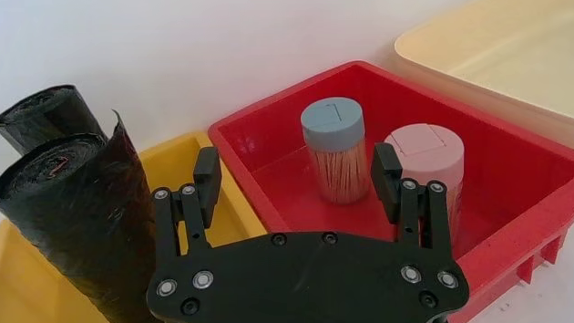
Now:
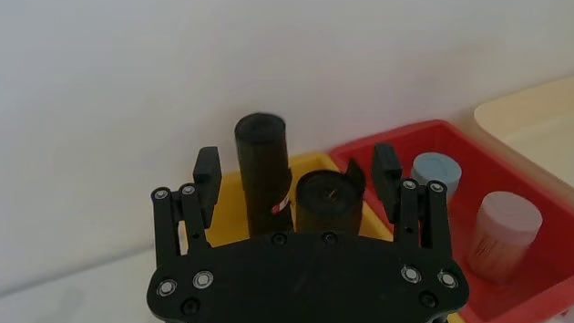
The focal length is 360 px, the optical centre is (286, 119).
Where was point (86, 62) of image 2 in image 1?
out of view
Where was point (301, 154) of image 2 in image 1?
[169, 140]
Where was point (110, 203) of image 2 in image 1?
out of view
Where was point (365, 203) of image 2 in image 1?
[236, 179]
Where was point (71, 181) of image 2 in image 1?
out of view
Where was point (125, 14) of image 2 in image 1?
out of view
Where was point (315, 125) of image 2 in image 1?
[173, 95]
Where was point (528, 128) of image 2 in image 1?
[479, 53]
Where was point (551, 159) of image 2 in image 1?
[511, 82]
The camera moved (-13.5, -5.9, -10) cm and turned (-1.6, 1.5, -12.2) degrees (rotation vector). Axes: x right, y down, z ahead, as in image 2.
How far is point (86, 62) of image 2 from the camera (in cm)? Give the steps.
In image 1: out of view, so can't triangulate
Depth by eye ≈ 27.4 cm
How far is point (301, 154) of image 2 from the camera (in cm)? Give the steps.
In image 1: (169, 140)
Lens distortion: small
Corrected for the turn = (169, 140) rotated by (1.6, -1.5, 12.2) degrees = (158, 104)
Shift in x = 158 − 301 = -143 px
Pixels from centre = 158 − 286 = -128 px
Depth = (focal length × move right − pixels from centre × move ahead) ÷ shift = (360 × (-13.5) − (-128) × (-10)) ÷ (-143) = (-4860 − 1280) ÷ (-143) = -6140 ÷ (-143) = 42.9 cm
